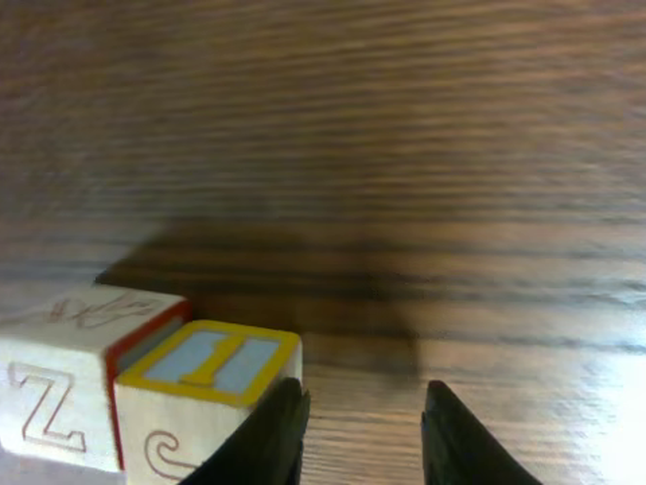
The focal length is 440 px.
Input: On which side of the yellow-marked end block @ (x=190, y=391) do the gripper's jaws appear in the photo, left or right? Format: JSON
Output: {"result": "right"}
Input: Toward the tan cube @ (x=55, y=352): must the yellow-marked end block @ (x=190, y=391) shift left or right in the frame? Format: JSON
Output: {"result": "left"}
